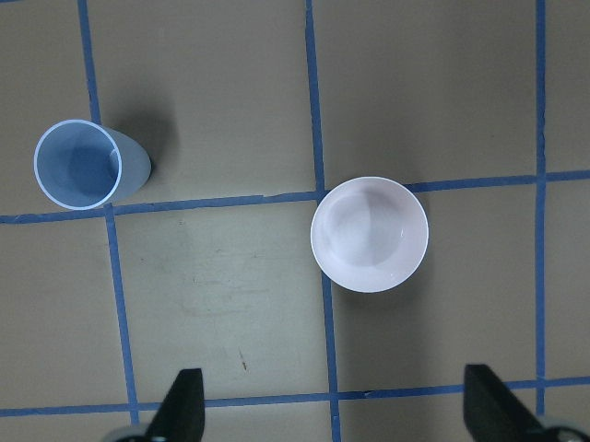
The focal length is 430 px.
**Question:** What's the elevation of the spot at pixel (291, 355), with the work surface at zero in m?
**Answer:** It's 0.000 m up.

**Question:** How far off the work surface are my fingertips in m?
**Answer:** I'd estimate 0.323 m.

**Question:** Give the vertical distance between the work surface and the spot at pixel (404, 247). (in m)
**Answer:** It's 0.016 m up.

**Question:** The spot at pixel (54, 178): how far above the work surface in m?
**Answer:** Its height is 0.083 m.

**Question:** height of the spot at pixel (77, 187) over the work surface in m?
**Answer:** Its height is 0.058 m.

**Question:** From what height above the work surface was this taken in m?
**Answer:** It's 0.475 m up.

